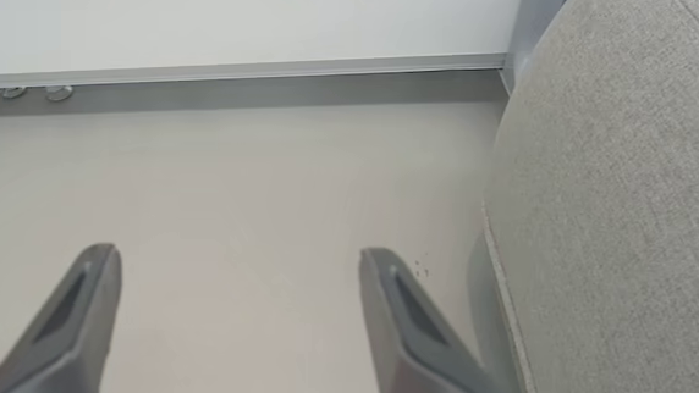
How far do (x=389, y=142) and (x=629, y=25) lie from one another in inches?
17.10

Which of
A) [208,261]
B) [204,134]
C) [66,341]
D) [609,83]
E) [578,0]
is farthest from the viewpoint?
[204,134]

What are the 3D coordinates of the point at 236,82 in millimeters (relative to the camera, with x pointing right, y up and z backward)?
(-165, 167, -874)

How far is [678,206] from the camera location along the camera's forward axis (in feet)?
0.960

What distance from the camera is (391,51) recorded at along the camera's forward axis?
0.764 meters

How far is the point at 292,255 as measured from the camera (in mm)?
647

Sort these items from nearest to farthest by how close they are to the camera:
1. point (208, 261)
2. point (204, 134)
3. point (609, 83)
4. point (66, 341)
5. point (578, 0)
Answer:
point (66, 341) < point (609, 83) < point (578, 0) < point (208, 261) < point (204, 134)

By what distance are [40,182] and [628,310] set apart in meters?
0.670

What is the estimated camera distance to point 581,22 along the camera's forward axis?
15.97 inches

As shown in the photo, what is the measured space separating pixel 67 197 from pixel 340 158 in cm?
34.4

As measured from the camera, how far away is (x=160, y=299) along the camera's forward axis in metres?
0.597

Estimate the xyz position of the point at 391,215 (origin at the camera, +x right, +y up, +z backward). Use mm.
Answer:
(44, -21, -696)

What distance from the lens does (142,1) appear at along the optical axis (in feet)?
2.251

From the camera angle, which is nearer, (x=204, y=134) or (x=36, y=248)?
(x=36, y=248)

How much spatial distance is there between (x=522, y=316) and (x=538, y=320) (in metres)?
0.031

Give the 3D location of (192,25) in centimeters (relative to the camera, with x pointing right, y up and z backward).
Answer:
(-18.7, 20.6, -71.3)

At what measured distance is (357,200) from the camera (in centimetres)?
71.1

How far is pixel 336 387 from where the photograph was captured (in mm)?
538

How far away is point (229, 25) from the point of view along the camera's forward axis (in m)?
0.718

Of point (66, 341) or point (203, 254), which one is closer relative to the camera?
point (66, 341)

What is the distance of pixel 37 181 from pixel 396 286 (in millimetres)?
741

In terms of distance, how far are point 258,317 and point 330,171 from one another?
0.227m

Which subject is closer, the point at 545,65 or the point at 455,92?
the point at 545,65
